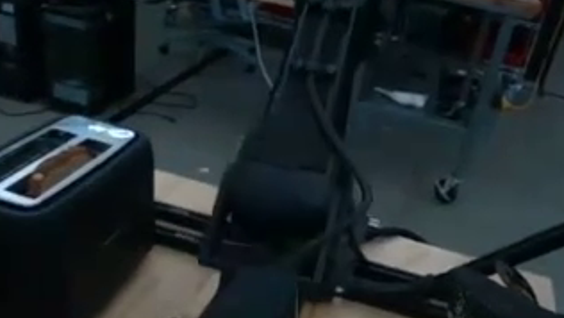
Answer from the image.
The camera's distance to pixel x=147, y=75 comes out to 3.7 metres.
Pixel x=498, y=234 and pixel x=291, y=54 sit about 2.4 metres from each other.
Of the two, pixel x=454, y=149 and pixel x=141, y=41, the one nearest the camera is pixel x=454, y=149.
Pixel x=498, y=234 sits 2.6 metres from the camera.
Seen from the camera, pixel x=143, y=195 lies at a depth of 0.7 metres.
The distance from pixel x=141, y=41 to pixel x=147, y=75 is 0.6 metres.
In this image, the depth of pixel x=456, y=74 is roughly 3.5 metres.
From pixel x=143, y=195 to pixel x=454, y=149 it is 3.0 metres.
